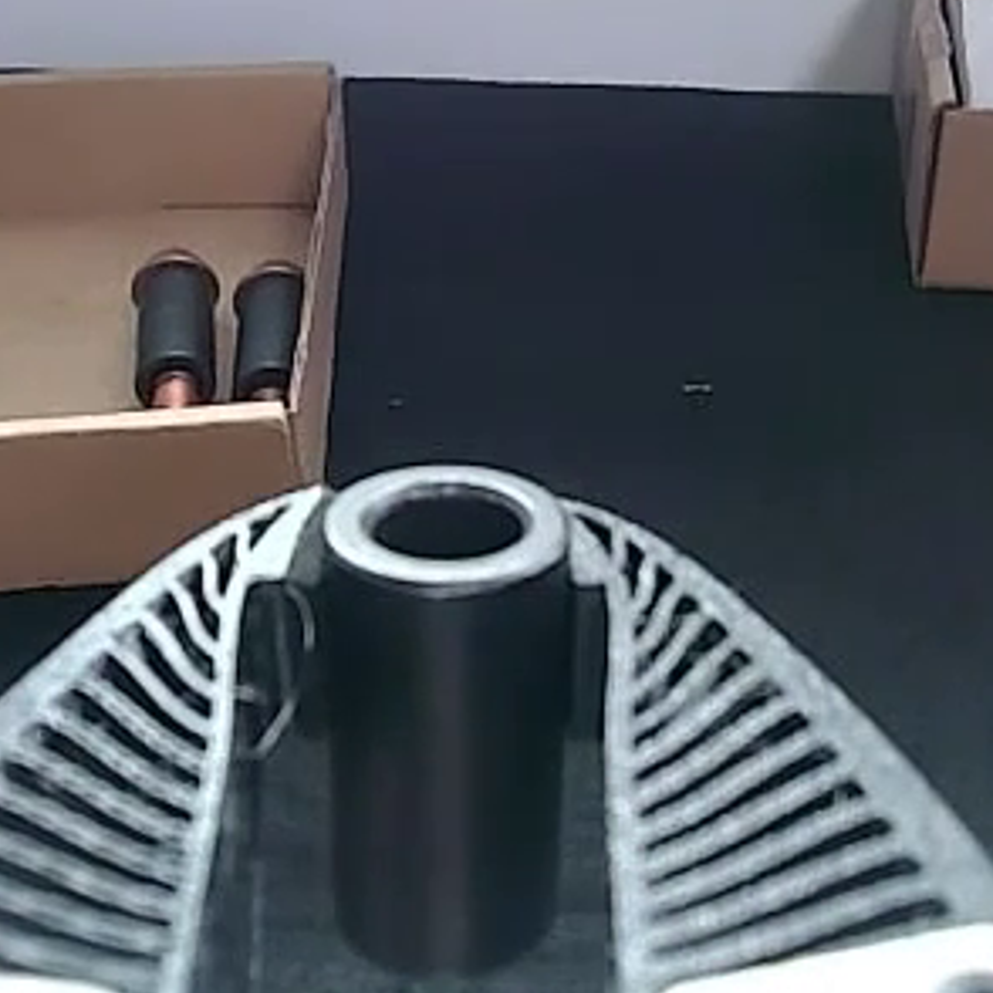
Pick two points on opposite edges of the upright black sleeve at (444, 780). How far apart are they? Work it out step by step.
Actual size ≈ 4.2 cm
Edge pixels: (444, 467), (444, 974)
Size in the image = 974 − 467 = 507 px
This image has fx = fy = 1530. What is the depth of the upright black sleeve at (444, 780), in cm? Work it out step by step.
Depth = focal length × actual size ÷ size in the image = 1530 × 4.2 ÷ 507 = 12.7 cm
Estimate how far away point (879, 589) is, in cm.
31.1
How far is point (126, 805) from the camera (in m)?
0.095
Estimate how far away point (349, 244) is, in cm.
43.1
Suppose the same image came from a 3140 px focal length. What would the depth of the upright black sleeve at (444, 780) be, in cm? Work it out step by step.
Depth = focal length × actual size ÷ size in the image = 3140 × 4.2 ÷ 507 = 26.0 cm
